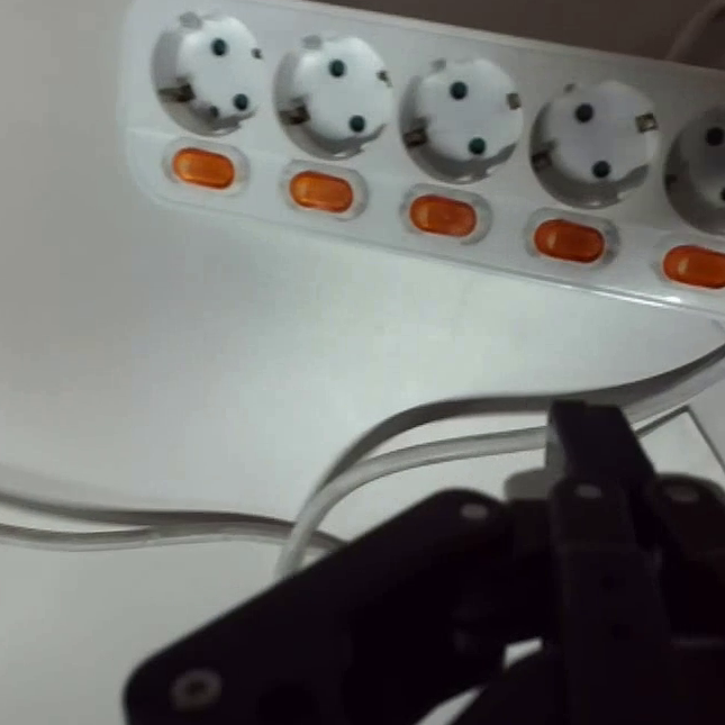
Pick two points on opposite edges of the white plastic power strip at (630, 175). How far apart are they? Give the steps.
True size ≈ 7.2 cm
Edge pixels: (610, 293), (651, 61)
Apparent size = √((651 − 610)² + (293 − 61)²) = 236 px
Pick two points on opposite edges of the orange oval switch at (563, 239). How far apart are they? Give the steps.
True size ≈ 2.4 cm
Edge pixels: (534, 232), (604, 250)
Apparent size = √((604 − 534)² + (250 − 232)²) = 72 px
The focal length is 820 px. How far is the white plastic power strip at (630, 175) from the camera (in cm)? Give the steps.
Depth = focal length × true size ÷ apparent size = 820 × 7.2 ÷ 236 = 25.0 cm
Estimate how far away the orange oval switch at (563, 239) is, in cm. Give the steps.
Depth = focal length × true size ÷ apparent size = 820 × 2.4 ÷ 72 = 27.3 cm
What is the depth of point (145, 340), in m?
0.345
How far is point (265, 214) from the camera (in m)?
0.283
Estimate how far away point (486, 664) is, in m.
0.123
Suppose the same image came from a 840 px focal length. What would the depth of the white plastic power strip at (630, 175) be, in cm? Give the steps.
Depth = focal length × true size ÷ apparent size = 840 × 7.2 ÷ 236 = 25.6 cm
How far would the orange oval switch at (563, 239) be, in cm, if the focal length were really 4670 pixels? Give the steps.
Depth = focal length × true size ÷ apparent size = 4670 × 2.4 ÷ 72 = 155.7 cm
